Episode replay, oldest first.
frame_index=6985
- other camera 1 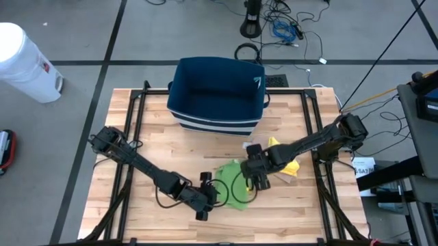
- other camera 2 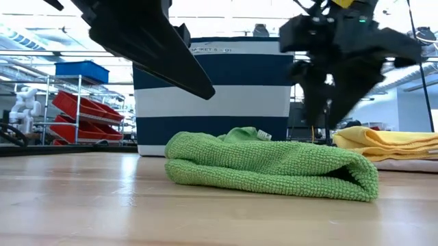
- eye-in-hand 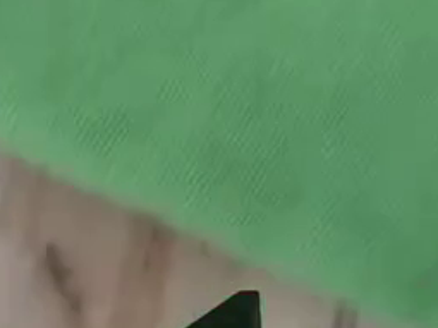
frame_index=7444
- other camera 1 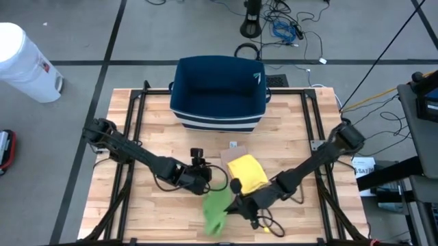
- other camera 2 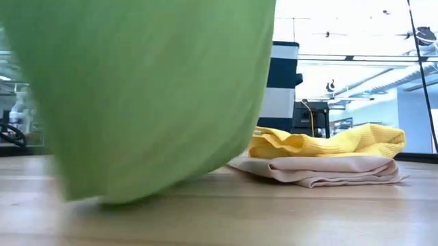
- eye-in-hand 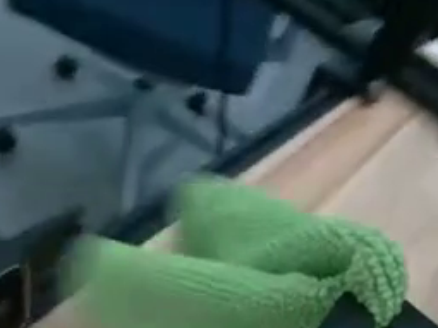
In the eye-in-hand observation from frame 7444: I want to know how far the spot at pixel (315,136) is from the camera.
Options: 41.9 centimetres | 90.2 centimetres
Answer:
41.9 centimetres
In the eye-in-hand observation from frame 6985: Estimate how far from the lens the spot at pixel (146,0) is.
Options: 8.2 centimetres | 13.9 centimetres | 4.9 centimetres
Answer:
13.9 centimetres
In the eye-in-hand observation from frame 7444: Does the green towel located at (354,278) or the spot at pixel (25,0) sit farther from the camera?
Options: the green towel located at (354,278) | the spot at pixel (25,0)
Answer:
the spot at pixel (25,0)
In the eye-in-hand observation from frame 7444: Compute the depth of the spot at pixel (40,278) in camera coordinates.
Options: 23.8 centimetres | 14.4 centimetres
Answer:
23.8 centimetres
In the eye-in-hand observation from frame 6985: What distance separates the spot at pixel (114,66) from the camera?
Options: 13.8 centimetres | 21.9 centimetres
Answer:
13.8 centimetres
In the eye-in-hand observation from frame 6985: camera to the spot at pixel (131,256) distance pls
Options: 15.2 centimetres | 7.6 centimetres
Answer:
15.2 centimetres
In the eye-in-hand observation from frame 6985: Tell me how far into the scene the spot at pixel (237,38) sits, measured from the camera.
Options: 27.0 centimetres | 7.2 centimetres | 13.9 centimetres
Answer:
13.9 centimetres
